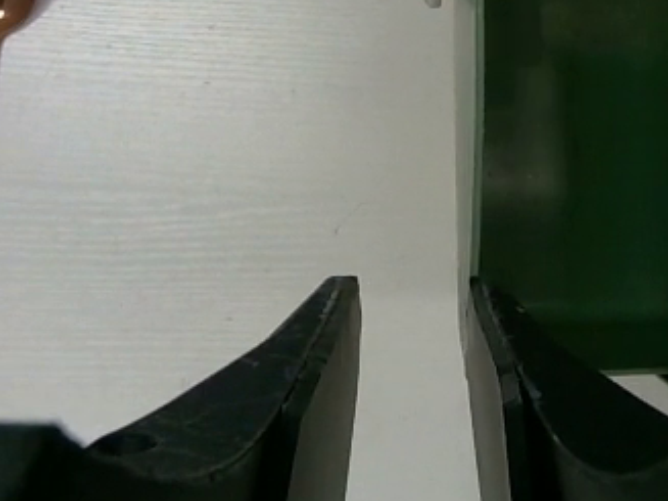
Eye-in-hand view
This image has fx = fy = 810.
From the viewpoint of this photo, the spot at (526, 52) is 21.0 centimetres away.
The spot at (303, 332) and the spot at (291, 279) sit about 25.8 centimetres from each other.
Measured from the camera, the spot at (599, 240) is 20.7 centimetres away.
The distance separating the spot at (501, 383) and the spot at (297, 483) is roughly 2.6 centimetres.
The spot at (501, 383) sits 9.3 centimetres from the camera.
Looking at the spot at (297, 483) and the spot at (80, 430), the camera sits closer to the spot at (297, 483).
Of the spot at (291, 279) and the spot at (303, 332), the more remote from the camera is the spot at (291, 279).
